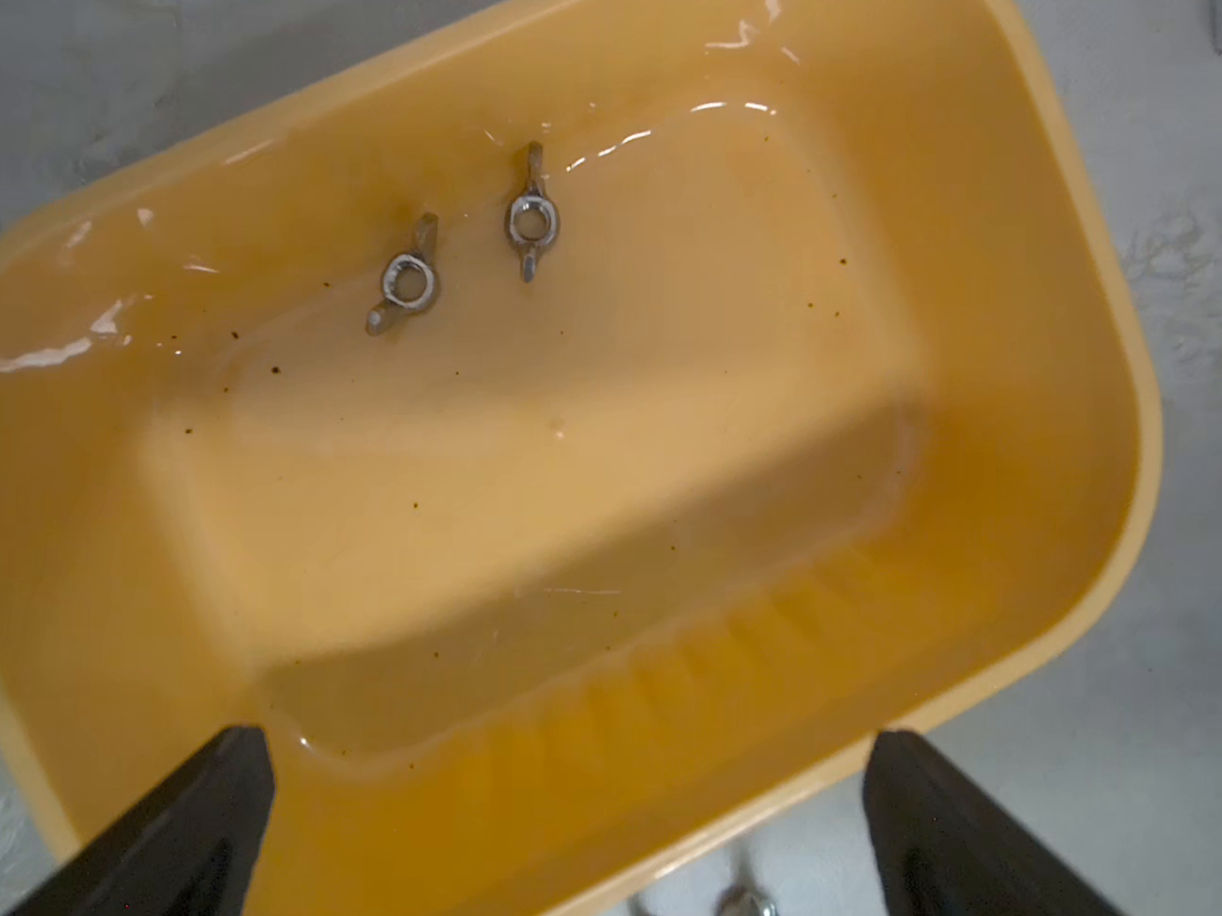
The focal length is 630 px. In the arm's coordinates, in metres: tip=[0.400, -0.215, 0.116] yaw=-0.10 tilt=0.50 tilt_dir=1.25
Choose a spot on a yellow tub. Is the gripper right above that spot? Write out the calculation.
Yellow tub: pixel (569, 553)
Going straight down, the gripper lands at: (544, 594)
Gap right in the picture ~ 0.007 m
Gap up in the picture ~ 0.011 m
Picture right, in the arm's axes = (cos(yaw), sin(yaw)) = (cos(-0.10), sin(-0.10)) = (0.995, -0.100)
Picture up, in the arm's axes = (-sin(yaw), cos(yaw)) = (0.100, 0.995)
Move = gap right * picture right + gap up * picture up = 0.007 * (0.995, -0.100) + 0.011 * (0.100, 0.995) = (0.008, 0.010) m
Target = tip + move = (0.400, -0.215) + (0.008, 0.010) = (0.408, -0.205) m
Length of the move = sqrt(0.008**2 + 0.010**2) = 0.013 m
Lined up (within 0.02 m)? 0.013 < 0.02, so yes
